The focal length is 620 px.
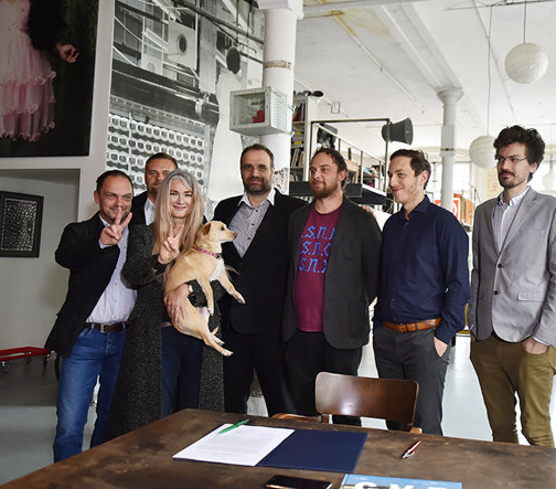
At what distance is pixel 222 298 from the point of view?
324 centimetres

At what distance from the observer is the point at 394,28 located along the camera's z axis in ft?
28.4

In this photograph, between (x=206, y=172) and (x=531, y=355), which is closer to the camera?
(x=531, y=355)

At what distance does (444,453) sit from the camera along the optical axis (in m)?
1.73

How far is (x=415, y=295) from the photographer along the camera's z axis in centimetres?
293

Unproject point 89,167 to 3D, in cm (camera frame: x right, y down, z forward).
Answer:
(-162, -67, 540)

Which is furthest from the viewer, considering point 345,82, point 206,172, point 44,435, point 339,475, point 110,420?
point 345,82

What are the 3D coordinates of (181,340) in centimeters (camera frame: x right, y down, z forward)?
(-43, 43, 282)

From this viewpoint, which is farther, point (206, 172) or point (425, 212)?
point (206, 172)

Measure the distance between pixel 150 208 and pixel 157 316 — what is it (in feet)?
2.70

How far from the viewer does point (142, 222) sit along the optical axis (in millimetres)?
3299

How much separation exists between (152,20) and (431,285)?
12.8 ft

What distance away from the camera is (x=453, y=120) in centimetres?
1146

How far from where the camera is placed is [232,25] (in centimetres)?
673

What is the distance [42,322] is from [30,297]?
35 cm

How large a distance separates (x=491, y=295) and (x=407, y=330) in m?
0.44

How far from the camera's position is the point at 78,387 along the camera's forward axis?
9.60 ft

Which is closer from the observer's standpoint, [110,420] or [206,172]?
[110,420]

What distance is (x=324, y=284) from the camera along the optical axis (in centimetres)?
308

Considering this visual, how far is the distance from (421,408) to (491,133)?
15.2 meters

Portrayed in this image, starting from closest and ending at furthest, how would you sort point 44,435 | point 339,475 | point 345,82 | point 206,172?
point 339,475 < point 44,435 < point 206,172 < point 345,82

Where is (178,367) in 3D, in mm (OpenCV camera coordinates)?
(-450, 553, 2833)

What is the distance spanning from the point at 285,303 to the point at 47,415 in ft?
9.16
